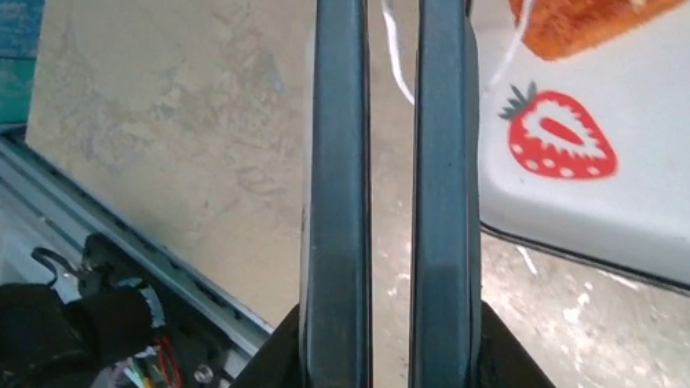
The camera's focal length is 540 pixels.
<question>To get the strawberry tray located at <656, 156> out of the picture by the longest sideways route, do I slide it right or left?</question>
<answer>left</answer>
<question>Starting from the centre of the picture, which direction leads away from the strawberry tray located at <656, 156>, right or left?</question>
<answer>left</answer>
